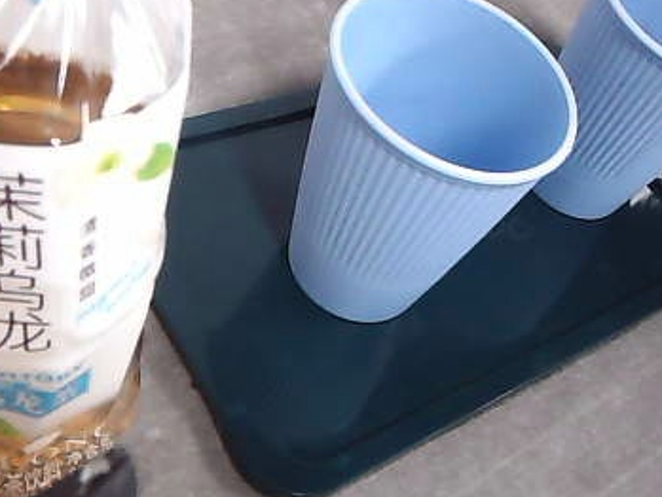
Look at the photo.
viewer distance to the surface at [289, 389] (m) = 0.31
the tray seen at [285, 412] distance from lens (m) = 0.31
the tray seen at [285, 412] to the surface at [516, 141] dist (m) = 0.13
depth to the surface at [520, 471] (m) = 0.32
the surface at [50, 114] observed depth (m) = 0.14
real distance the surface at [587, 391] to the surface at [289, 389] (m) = 0.13
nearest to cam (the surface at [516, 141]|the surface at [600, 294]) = surface at [516, 141]
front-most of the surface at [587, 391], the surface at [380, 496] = surface at [380, 496]
